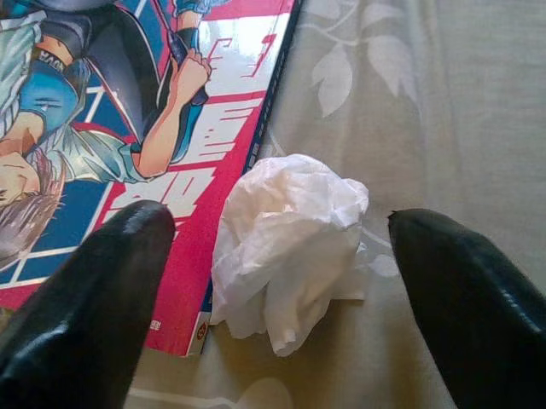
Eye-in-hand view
The breadth of the crumpled white tissue is about 5.6 cm.
From where the picture was taken, the crumpled white tissue is about 9.0 cm away.
The distance between the lens and the comic book is 13.8 cm.
